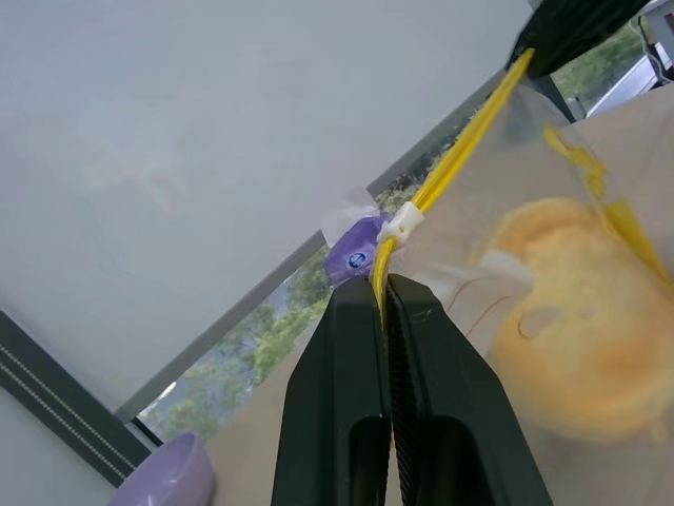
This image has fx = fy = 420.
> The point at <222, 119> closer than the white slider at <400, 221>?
no
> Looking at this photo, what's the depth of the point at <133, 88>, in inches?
24.4 inches from the camera.
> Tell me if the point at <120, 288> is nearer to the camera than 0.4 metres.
no
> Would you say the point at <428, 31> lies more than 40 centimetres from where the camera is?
yes
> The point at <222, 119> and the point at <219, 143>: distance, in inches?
Estimated: 1.6 inches.
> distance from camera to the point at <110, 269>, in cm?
60.7 centimetres.
